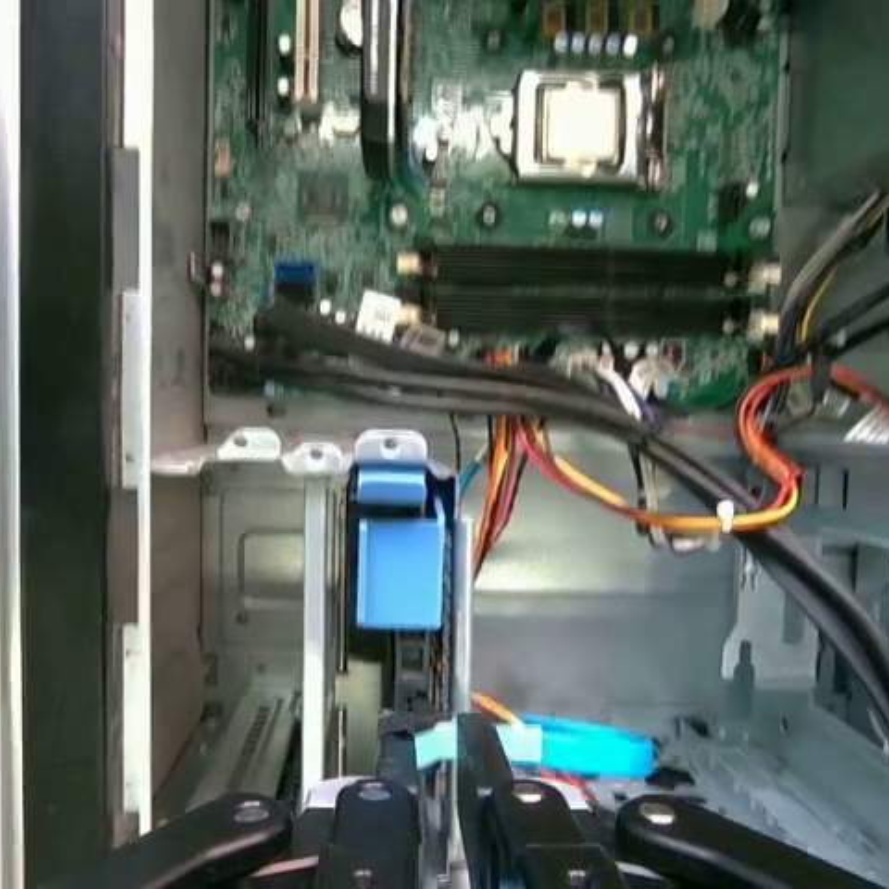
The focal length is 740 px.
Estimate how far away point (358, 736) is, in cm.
18.6
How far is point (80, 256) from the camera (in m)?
0.16
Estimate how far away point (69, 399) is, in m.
0.16
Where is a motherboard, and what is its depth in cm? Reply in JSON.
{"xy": [443, 175], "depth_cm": 31.2}
